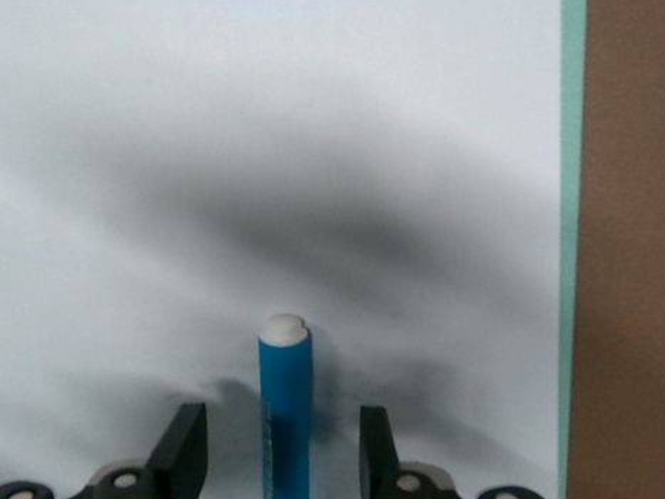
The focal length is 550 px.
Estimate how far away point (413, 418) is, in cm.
18.3
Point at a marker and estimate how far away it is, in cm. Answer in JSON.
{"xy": [285, 341], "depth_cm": 16.7}
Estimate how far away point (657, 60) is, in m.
0.161
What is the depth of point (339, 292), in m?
0.177
